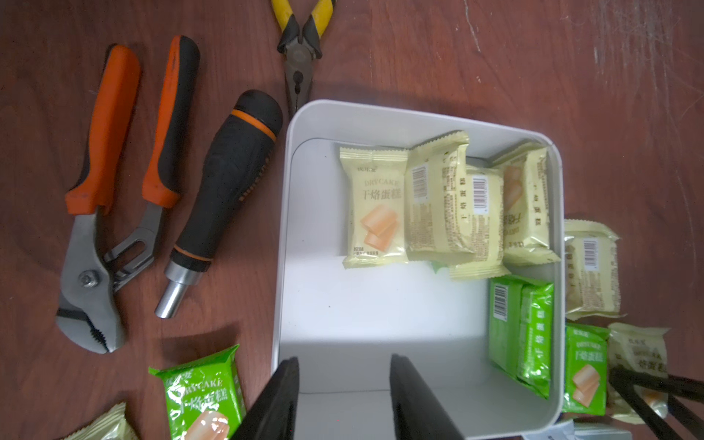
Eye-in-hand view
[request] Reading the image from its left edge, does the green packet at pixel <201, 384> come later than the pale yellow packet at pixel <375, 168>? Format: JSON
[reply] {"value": "no"}
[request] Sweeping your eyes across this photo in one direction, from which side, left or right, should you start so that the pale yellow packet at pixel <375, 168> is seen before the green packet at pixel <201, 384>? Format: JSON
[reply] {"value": "right"}
